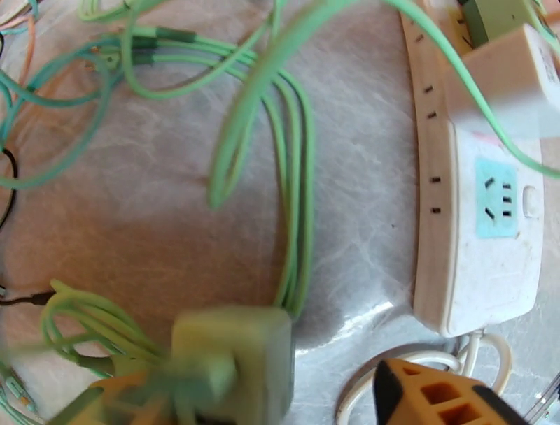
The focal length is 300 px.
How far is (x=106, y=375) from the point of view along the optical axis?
108mm

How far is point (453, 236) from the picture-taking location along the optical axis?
10.2 centimetres

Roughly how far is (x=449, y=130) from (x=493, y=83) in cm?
3.6

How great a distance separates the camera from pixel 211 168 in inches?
4.56

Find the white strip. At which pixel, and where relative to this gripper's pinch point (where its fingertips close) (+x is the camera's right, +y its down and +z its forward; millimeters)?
(483, 280), offset (85, -24, 13)

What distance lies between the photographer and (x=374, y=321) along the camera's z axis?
128 mm

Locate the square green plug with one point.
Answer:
(234, 350)

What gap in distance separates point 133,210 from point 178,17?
0.096 m

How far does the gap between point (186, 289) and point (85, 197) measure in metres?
0.063

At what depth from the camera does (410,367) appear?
7.8cm

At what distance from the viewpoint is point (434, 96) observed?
0.109m

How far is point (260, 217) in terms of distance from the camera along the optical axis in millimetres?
119

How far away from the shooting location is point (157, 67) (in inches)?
4.31

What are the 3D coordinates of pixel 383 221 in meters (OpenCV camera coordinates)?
(0.045, -0.001, 0.126)

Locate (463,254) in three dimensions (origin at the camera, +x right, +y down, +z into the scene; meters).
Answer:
(0.073, 0.012, 0.100)

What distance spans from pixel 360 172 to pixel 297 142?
3.0cm
